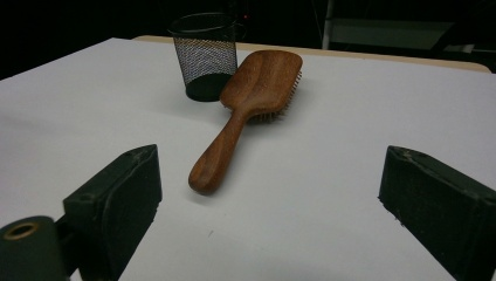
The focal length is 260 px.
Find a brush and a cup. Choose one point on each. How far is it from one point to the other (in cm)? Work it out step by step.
Brush: at (252, 98), depth ≈ 28.4 cm
Cup: at (207, 55), depth ≈ 32.0 cm
Offset in the image plane ≈ 8.2 cm
Depth offset = 32.0 − 28.4 = 3.6 cm
Total distance = √(offset in the image plane² + depth offset²) = √(8.2² + 3.6²) = 9.0 cm
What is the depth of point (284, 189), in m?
0.229
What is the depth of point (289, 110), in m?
0.331
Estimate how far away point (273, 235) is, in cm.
19.4
